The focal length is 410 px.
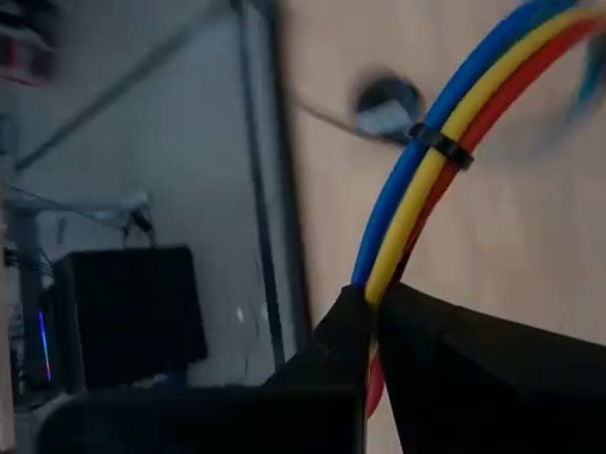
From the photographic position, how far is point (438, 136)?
9.3cm

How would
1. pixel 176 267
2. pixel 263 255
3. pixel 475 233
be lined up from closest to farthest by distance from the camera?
1. pixel 475 233
2. pixel 263 255
3. pixel 176 267

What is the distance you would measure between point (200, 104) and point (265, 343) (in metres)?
1.221

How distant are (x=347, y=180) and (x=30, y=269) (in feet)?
7.446

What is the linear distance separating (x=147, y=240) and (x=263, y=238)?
0.981 meters

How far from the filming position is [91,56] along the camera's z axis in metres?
2.992

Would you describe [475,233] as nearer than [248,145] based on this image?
Yes

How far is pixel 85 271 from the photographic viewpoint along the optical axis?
176.8 cm

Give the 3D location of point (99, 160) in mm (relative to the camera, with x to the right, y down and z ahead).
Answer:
(-1391, -455, 2926)

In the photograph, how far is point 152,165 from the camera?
7.987ft

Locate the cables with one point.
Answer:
[437,144]

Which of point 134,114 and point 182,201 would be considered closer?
point 182,201

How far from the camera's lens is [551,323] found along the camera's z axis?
0.320m

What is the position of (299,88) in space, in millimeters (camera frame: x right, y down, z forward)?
(-3, -173, 513)

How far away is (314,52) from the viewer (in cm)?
49.6

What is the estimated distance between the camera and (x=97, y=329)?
1.743 metres

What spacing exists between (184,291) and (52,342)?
59.7cm

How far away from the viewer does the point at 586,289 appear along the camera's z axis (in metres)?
0.302
